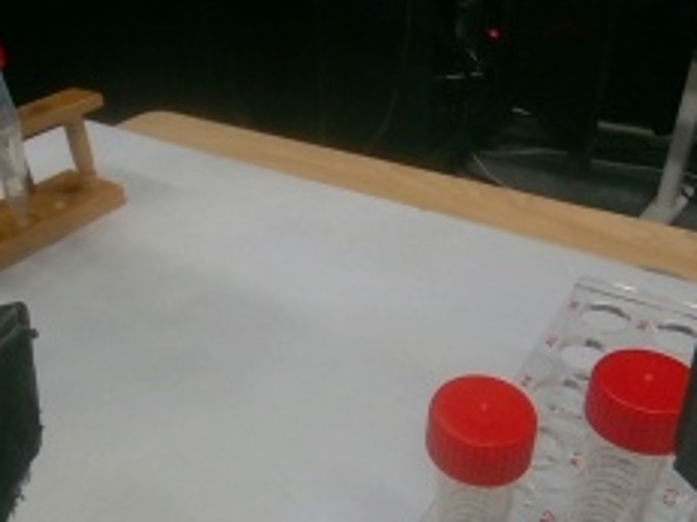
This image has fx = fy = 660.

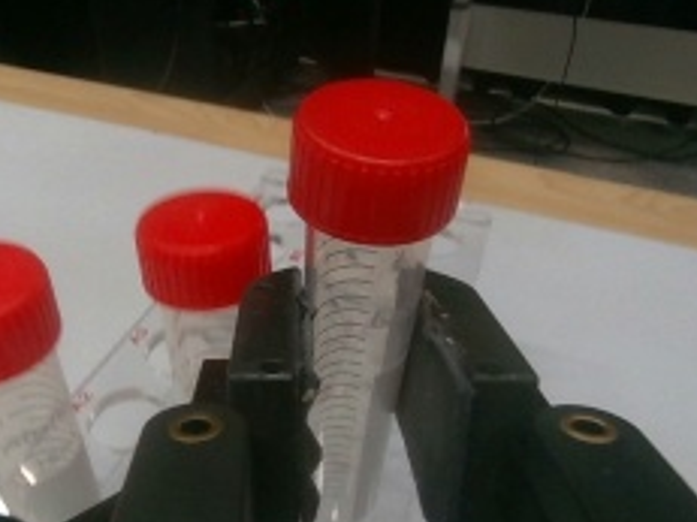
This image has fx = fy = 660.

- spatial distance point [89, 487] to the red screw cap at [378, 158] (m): 0.069
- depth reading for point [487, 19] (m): 1.583
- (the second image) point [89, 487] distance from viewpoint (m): 0.093
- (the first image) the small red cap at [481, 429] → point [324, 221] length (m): 0.342
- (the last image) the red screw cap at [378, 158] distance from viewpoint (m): 0.058
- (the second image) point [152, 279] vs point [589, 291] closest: point [152, 279]
